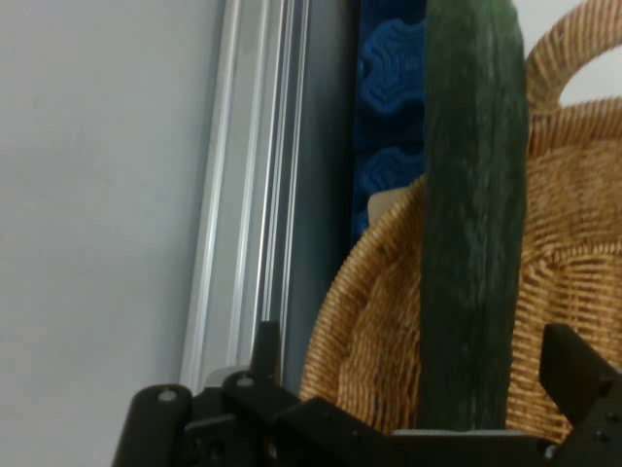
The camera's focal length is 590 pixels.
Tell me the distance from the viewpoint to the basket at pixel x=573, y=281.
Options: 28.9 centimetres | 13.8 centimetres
28.9 centimetres

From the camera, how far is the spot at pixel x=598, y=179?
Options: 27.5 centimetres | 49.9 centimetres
27.5 centimetres

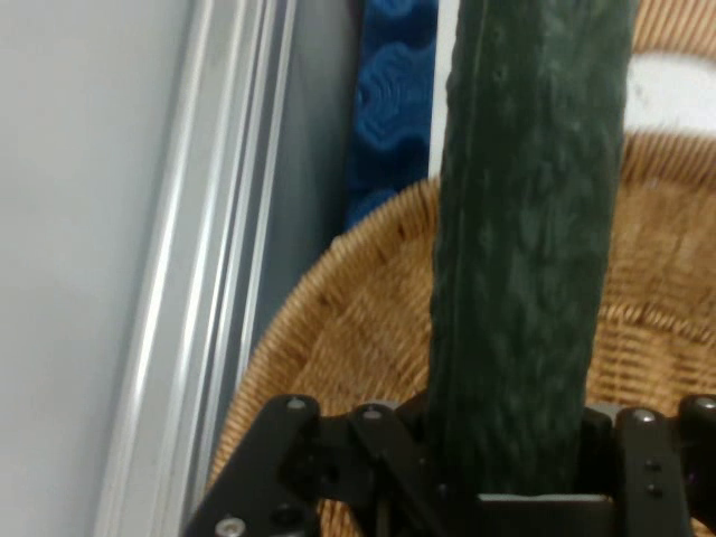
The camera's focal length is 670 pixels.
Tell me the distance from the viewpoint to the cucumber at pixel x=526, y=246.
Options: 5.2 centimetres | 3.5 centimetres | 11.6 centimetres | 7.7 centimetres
11.6 centimetres

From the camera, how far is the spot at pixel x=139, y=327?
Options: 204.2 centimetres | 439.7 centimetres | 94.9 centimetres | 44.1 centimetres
44.1 centimetres

